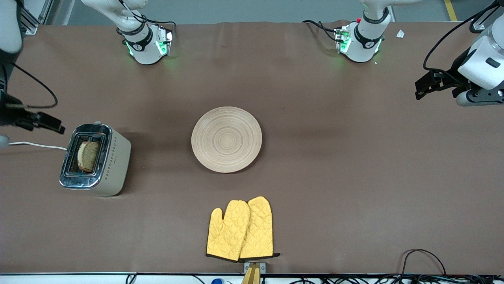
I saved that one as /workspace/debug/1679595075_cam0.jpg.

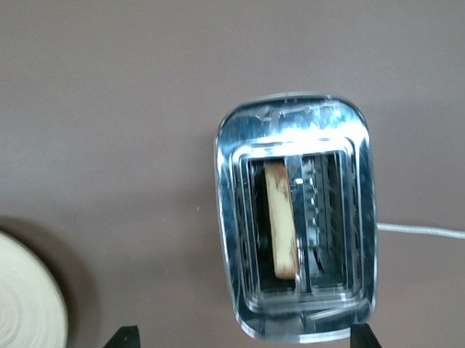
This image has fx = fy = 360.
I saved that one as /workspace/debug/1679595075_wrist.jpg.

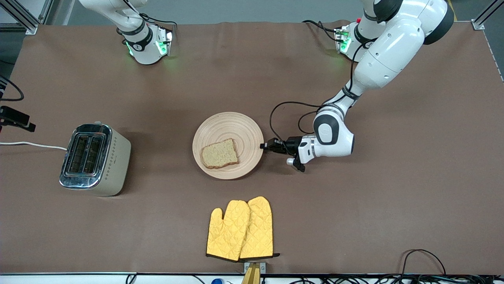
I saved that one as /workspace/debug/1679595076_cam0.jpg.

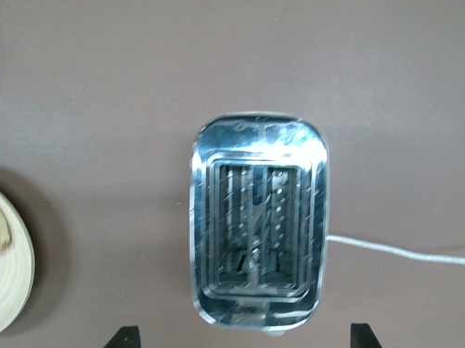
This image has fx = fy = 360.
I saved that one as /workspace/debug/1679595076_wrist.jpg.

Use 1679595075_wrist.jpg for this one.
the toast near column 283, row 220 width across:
2.1 centimetres
